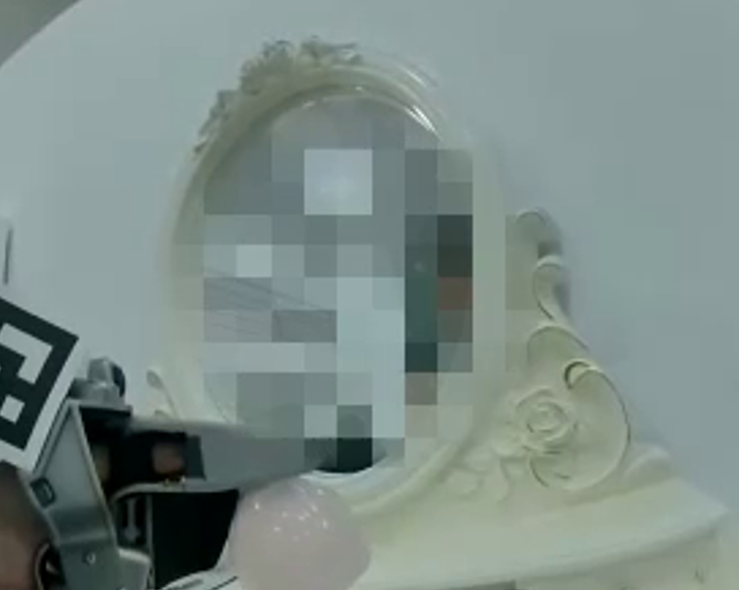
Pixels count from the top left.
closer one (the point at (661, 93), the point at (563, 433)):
the point at (563, 433)
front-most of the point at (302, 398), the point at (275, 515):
the point at (275, 515)
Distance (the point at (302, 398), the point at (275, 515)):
366 millimetres
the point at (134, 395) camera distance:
652 millimetres
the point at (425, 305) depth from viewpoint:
493 millimetres
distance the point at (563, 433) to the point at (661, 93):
448 millimetres
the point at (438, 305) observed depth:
483 millimetres
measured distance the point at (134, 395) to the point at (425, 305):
495 millimetres
